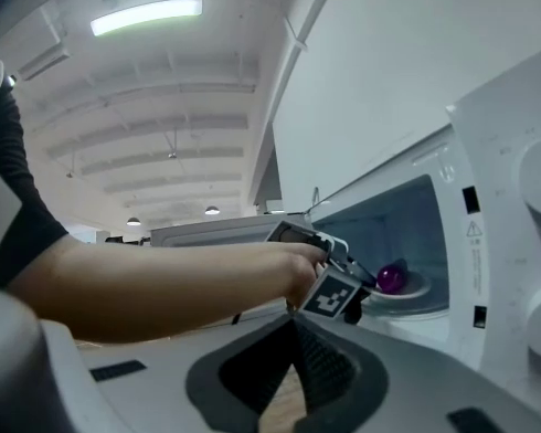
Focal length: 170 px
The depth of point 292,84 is 1.240 meters.
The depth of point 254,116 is 2.762 meters.
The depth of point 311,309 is 0.149 meters.
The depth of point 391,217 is 0.407 meters.
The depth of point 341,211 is 0.277 meters.
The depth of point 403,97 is 0.372 meters.
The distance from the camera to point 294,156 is 1.323 meters.
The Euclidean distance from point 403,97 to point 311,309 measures 0.648 meters.
